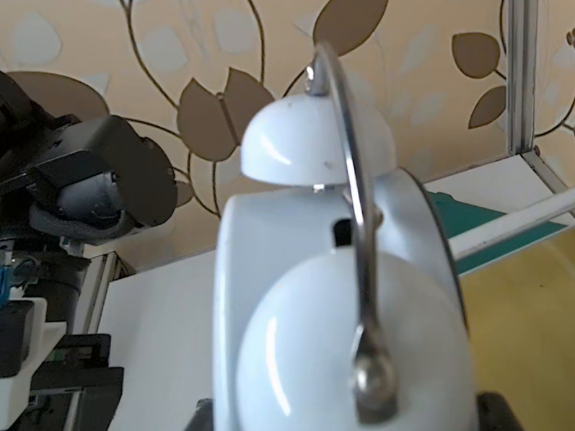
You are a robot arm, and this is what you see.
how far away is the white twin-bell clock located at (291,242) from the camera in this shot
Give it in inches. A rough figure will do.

4 inches

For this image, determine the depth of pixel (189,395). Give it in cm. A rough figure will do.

66 centimetres

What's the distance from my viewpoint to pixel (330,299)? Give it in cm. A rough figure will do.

8 centimetres

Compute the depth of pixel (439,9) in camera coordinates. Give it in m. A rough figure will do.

0.69 metres

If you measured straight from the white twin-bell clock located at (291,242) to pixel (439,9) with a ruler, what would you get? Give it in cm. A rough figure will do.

70 centimetres

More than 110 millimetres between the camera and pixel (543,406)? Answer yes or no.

yes

